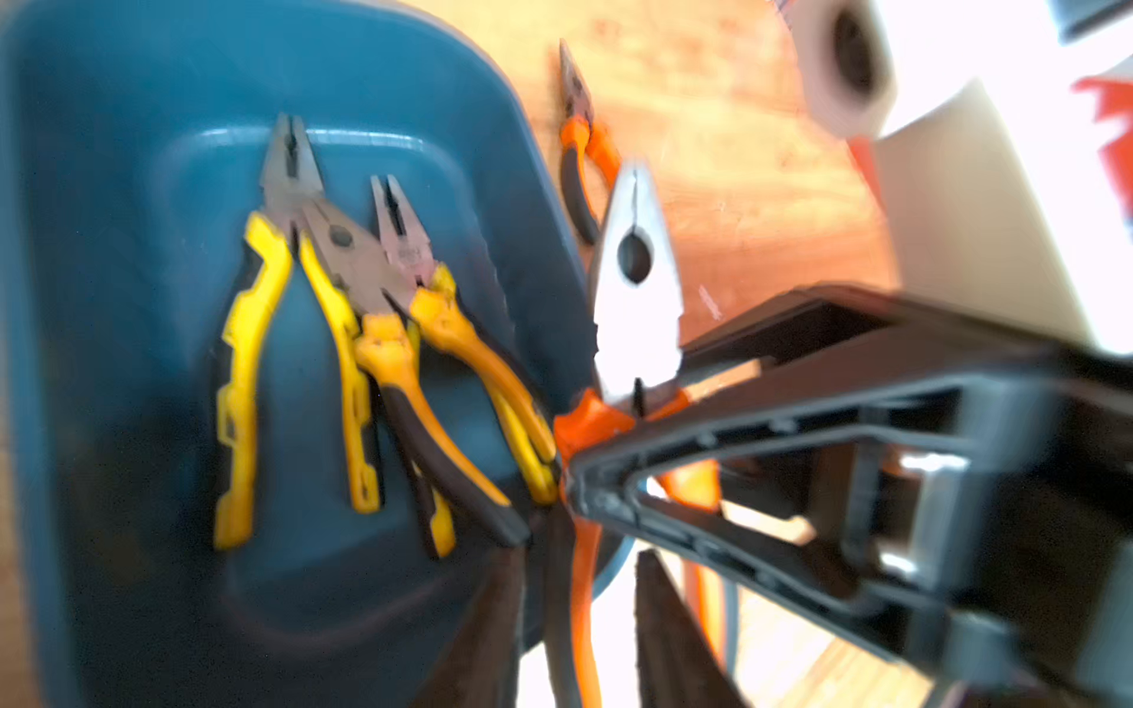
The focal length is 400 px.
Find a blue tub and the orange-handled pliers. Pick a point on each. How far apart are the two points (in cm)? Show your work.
Blue tub: pixel (147, 92), depth ≈ 15.2 cm
Orange-handled pliers: pixel (584, 134), depth ≈ 27.5 cm
Gap across the image ≈ 17.8 cm
Depth gap = 27.5 - 15.2 = 12.3 cm
Straight-line distance = √(gap across the image² + depth gap²) = √(17.8² + 12.3²) = 21.6 cm
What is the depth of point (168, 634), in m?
0.117
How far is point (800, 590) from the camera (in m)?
0.090
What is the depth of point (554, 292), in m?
0.188
